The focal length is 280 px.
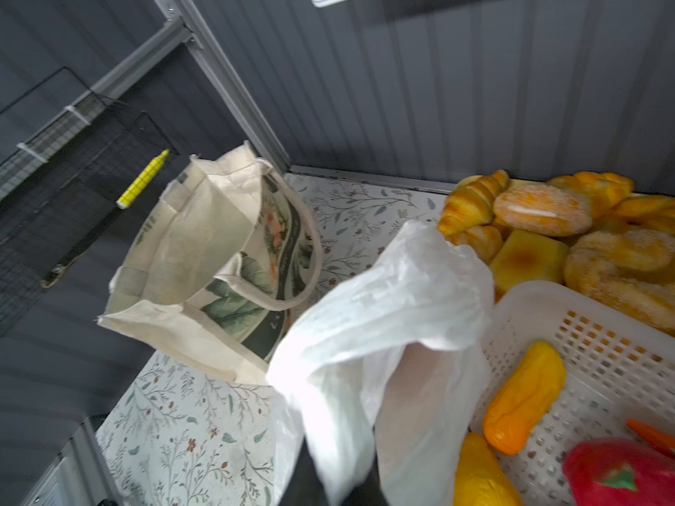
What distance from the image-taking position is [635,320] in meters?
0.258

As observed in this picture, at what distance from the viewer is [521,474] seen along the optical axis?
0.310 metres

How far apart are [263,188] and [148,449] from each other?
49.7 cm

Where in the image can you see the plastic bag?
(382, 307)

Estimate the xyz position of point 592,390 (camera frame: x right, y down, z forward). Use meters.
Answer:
(0.286, 0.144, 0.324)

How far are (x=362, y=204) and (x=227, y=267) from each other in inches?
14.76

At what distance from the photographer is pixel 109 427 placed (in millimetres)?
576

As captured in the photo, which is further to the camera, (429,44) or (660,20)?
(429,44)

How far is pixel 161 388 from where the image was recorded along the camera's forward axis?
57.5cm

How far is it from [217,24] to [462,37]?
0.483 meters

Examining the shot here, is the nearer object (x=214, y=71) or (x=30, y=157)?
(x=30, y=157)

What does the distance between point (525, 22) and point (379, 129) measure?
10.97 inches

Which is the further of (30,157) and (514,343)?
(30,157)

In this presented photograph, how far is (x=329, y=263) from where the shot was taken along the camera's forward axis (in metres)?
0.569

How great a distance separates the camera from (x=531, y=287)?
30.6cm

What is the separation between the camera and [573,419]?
0.317 meters

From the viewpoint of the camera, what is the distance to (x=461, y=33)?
364 millimetres

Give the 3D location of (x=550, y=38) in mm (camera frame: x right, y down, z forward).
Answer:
(245, -231, 323)
